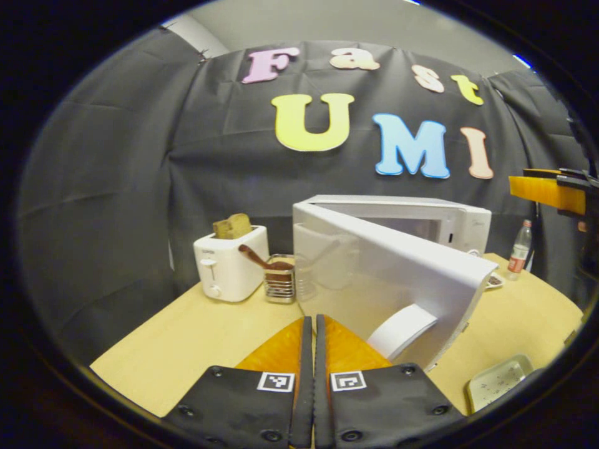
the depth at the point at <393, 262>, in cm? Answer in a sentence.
The point at <393, 262> is at a depth of 13.5 cm.
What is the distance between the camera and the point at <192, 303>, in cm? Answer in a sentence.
The point at <192, 303> has a depth from the camera of 43.3 cm.
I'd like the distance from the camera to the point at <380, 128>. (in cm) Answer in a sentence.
The z-distance from the camera to the point at <380, 128> is 70.0 cm.
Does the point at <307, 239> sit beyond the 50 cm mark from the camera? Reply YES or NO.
NO
